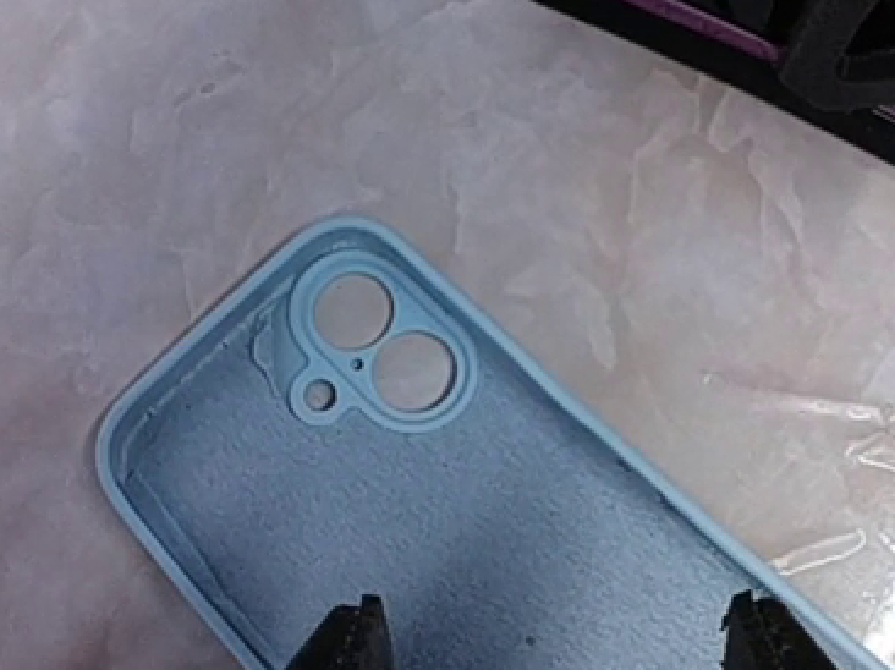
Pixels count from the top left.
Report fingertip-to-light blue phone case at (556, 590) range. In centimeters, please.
5.4
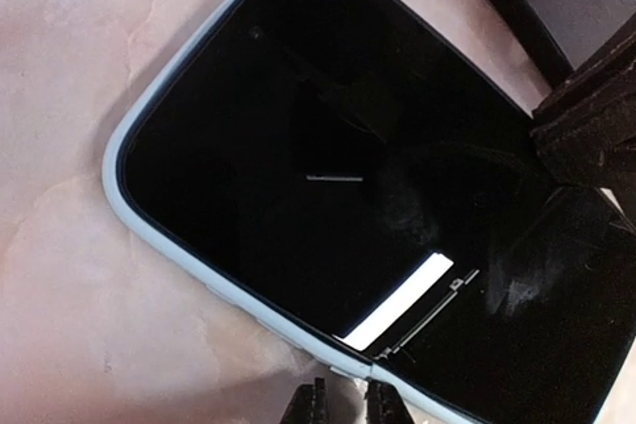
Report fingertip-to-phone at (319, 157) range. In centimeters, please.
5.4
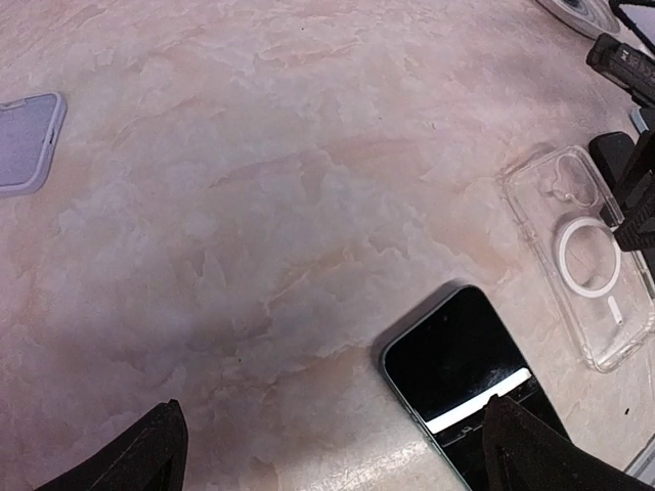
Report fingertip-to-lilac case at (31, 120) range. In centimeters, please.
26.5
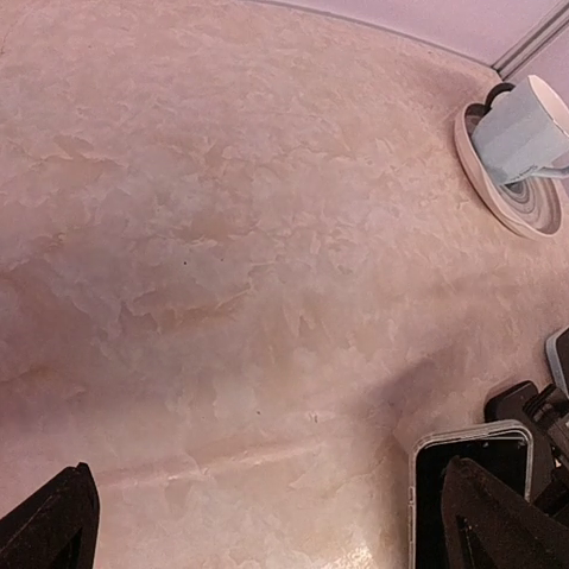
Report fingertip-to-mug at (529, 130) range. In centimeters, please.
38.4
